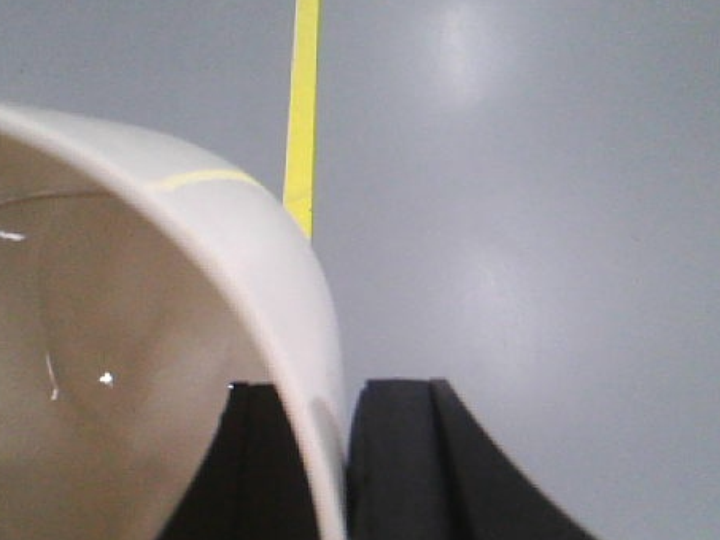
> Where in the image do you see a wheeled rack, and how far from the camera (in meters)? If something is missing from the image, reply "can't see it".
can't see it
